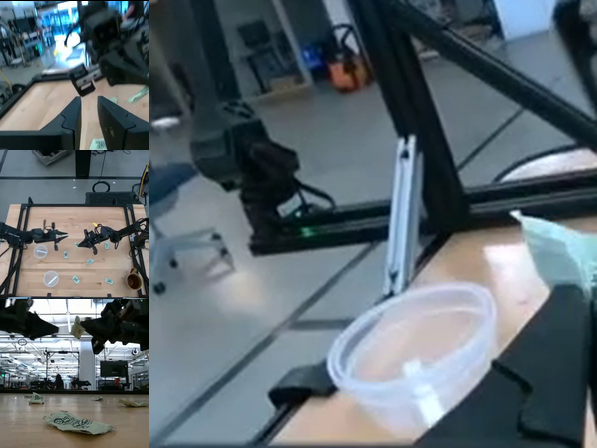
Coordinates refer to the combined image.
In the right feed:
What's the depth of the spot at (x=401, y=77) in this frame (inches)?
23.5 in
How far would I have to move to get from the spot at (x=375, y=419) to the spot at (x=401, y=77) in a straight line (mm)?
325 mm
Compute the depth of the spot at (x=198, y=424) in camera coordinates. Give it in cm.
229.1 cm
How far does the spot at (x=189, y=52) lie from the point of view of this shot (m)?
0.715 m
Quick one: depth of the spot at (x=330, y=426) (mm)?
434 mm
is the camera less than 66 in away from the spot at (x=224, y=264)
no
